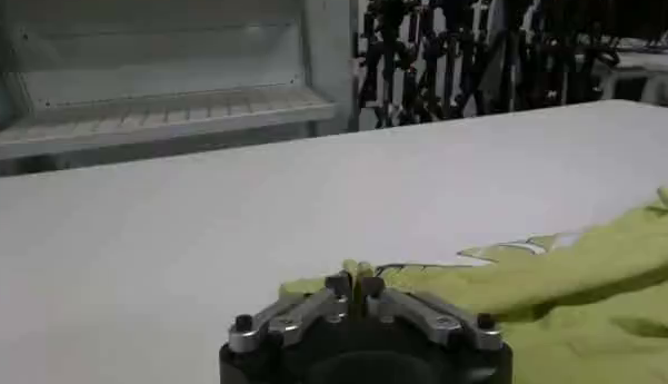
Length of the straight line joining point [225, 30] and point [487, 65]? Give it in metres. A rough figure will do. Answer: Around 1.03 m
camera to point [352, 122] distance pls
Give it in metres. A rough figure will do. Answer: Around 1.02 m
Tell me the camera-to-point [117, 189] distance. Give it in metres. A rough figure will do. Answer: Around 0.45 m
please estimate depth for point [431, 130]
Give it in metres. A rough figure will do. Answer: Around 0.64 m
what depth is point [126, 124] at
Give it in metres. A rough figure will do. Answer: Around 0.97 m
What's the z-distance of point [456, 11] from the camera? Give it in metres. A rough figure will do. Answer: Around 1.28 m
